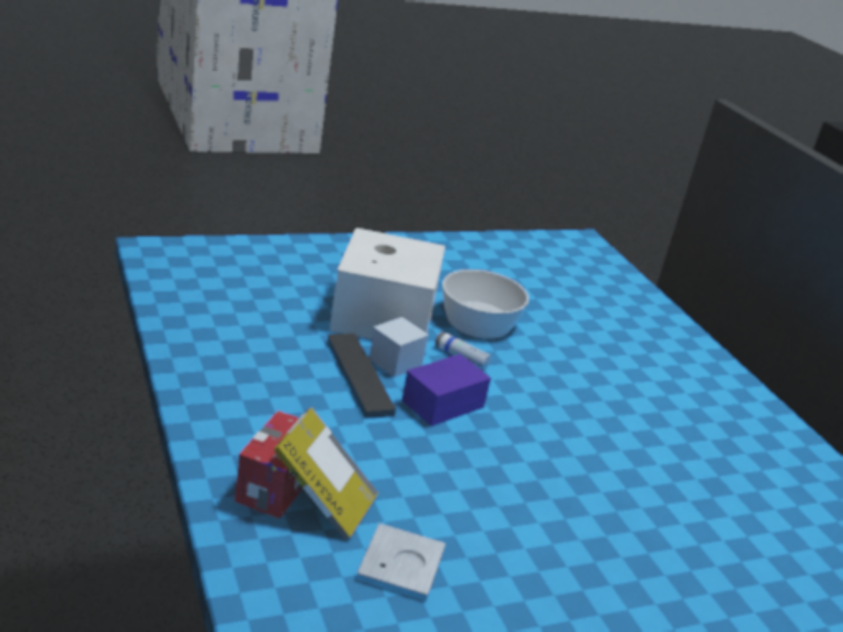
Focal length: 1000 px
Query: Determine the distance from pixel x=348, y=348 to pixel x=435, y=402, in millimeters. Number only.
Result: 144
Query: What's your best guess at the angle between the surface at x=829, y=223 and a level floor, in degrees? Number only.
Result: 90
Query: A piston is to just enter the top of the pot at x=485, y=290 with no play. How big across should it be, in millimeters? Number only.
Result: 99
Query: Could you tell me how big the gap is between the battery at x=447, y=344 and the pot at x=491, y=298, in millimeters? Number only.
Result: 33
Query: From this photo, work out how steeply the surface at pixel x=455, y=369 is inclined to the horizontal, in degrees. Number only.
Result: 0
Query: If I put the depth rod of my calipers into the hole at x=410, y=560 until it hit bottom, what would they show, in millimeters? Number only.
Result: 4
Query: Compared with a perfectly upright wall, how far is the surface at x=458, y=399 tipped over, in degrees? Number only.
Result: 1
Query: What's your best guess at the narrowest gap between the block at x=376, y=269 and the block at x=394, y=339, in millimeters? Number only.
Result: 10
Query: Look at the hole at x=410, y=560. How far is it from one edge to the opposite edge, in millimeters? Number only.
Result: 26
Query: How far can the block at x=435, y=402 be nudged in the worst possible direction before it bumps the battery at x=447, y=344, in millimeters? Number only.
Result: 42
